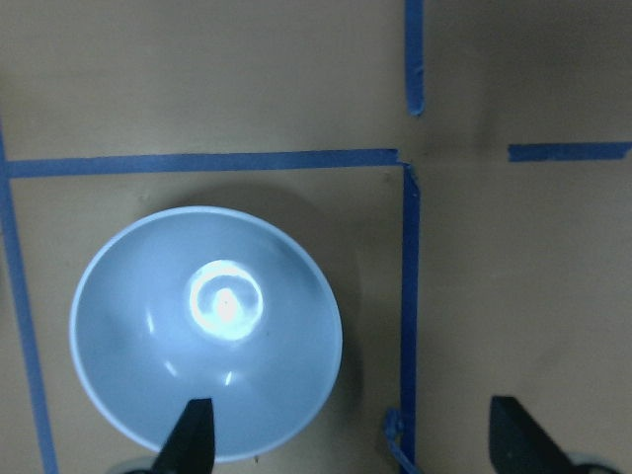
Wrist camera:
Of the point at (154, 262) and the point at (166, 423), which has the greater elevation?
The point at (166, 423).
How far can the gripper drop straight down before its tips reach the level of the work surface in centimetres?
Roughly 12.1 centimetres.
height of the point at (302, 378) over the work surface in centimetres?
Roughly 3.2 centimetres.
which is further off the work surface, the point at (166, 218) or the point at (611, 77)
The point at (166, 218).
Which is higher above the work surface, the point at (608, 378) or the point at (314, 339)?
The point at (314, 339).
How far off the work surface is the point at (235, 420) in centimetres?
Roughly 3.3 centimetres.
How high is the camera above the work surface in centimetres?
Roughly 26.4 centimetres.
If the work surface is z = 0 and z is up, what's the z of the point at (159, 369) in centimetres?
Roughly 2.0 centimetres.
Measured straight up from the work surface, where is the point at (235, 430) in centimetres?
Roughly 3.8 centimetres.
